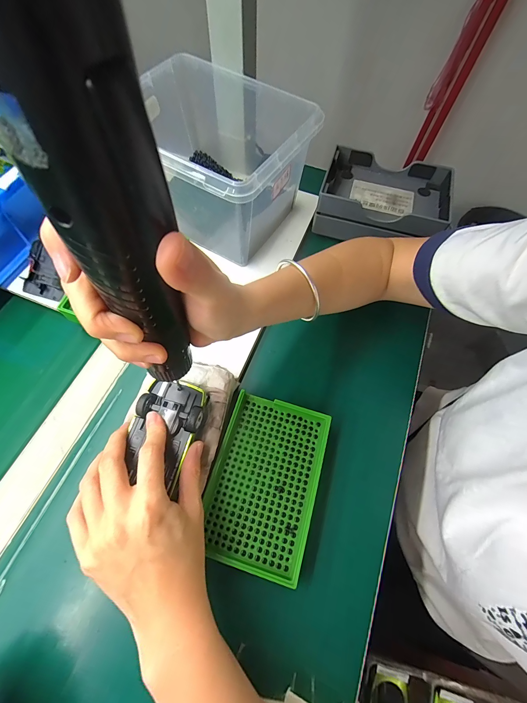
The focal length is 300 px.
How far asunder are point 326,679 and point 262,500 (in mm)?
130

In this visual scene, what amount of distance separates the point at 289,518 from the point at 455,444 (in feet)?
0.534

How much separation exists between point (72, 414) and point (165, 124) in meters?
0.385

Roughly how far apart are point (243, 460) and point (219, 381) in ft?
0.248

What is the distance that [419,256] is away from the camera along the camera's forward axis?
25.7 cm

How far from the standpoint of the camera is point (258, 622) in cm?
23.1

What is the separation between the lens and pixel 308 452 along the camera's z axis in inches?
10.80

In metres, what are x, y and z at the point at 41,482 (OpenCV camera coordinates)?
(-0.202, 0.120, 0.269)

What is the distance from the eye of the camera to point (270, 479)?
0.263 meters

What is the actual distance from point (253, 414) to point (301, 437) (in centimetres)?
5.1

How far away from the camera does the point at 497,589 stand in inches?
7.91

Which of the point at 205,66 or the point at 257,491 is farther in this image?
the point at 205,66

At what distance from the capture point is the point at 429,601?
1.206 feet

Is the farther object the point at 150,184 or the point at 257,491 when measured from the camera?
the point at 257,491

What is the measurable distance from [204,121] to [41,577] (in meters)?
0.528

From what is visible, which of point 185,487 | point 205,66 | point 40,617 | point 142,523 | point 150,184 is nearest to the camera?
point 150,184

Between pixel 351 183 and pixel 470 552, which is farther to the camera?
pixel 351 183

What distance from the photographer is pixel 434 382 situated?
3.627 feet

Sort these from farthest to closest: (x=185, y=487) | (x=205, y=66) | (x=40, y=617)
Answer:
1. (x=205, y=66)
2. (x=40, y=617)
3. (x=185, y=487)

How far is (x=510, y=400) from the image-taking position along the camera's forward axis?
0.699ft

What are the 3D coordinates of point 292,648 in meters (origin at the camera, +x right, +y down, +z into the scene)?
(0.022, 0.227, 0.226)

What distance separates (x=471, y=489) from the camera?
0.234 meters

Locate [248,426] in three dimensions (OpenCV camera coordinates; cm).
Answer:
(-1.4, 7.2, 28.2)
